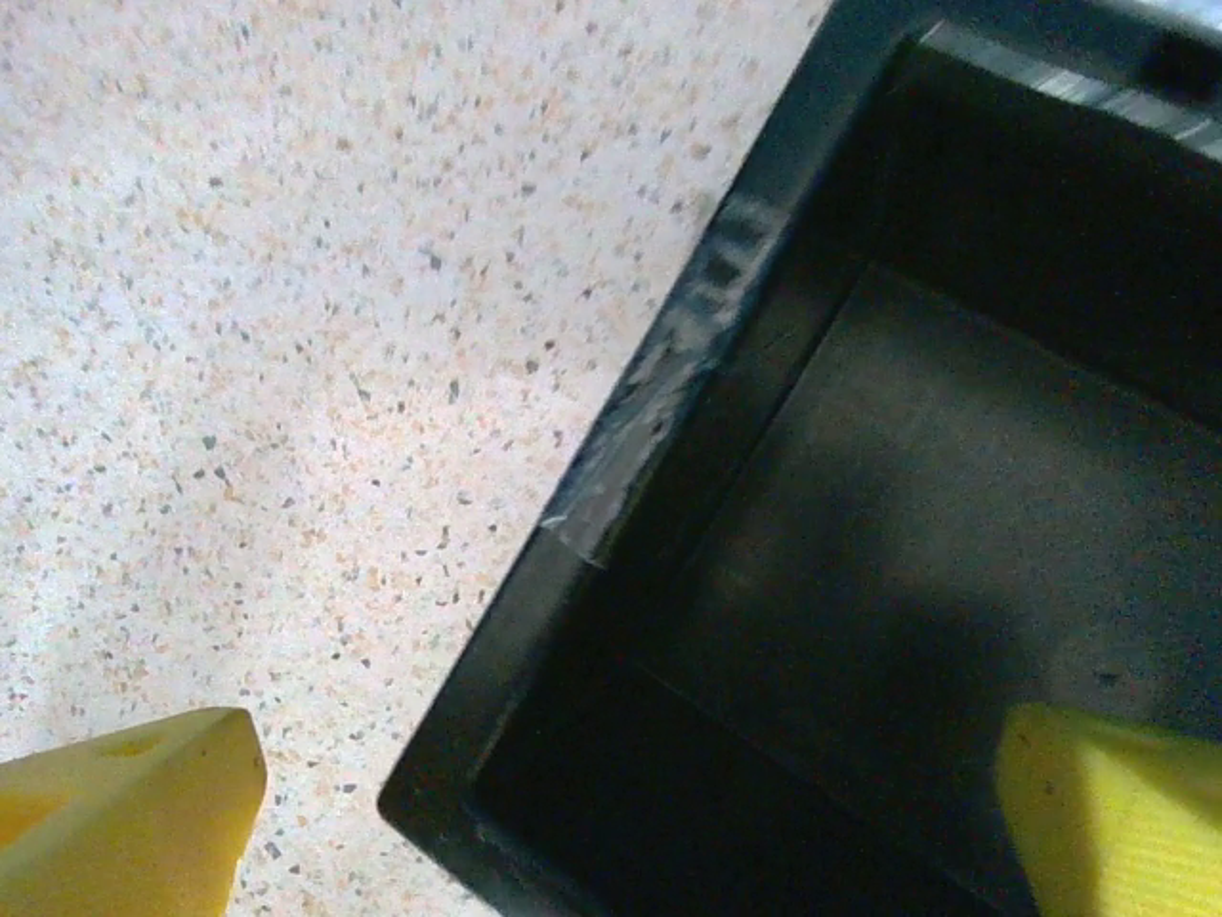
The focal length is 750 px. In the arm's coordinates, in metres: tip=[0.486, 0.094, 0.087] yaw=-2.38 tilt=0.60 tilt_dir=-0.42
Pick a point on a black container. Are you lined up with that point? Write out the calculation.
Black container: pixel (888, 495)
Spot straight below the gripper: (703, 657)
Offset right in the image ≈ 0.038 m
Offset up in the image ≈ 0.033 m
Image right, in the arm's axes = (cos(yaw), sin(yaw)) = (cos(-2.38), sin(-2.38)) = (-0.724, -0.690)
Image up, in the arm's axes = (-sin(yaw), cos(yaw)) = (0.690, -0.724)
Move = offset right * image right + offset up * image up = 0.038 * (-0.724, -0.690) + 0.033 * (0.690, -0.724) = (-0.005, -0.050) m
New position = tip + move = (0.486, 0.094) + (-0.005, -0.050) = (0.481, 0.044) m
Distance to move = sqrt((-0.005)^2 + (-0.050)^2) = 0.050 m
Lined up (within 0.02 m)? 0.050 >= 0.02, so no
